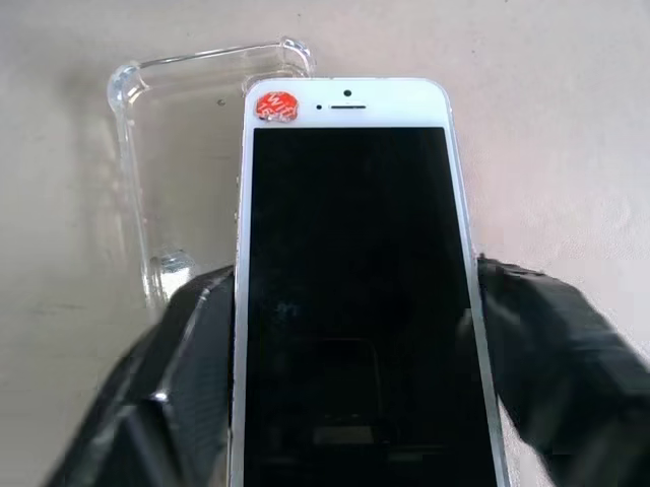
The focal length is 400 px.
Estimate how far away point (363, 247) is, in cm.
9.3
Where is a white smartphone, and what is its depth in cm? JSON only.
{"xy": [358, 390], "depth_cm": 8.1}
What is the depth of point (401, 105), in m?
0.107
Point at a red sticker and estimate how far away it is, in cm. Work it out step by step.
Position in the image: (278, 106)
Endpoints: (257, 104), (297, 107)
Apparent size = √((297 - 257)² + (107 - 104)²) = 40 px
Actual size ≈ 1.0 cm
Depth = focal length · actual size / apparent size = 400 · 1.0 / 40 = 10.0 cm
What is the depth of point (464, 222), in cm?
9.6
